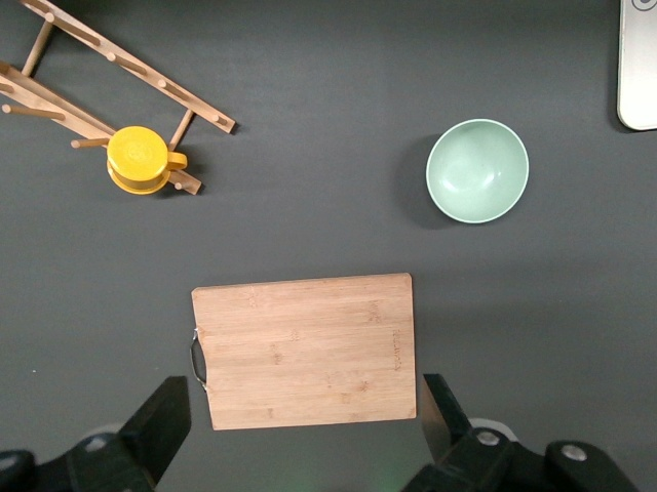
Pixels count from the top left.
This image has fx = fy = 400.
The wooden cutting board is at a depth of 62 centimeters.
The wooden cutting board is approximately 32 centimeters in width.
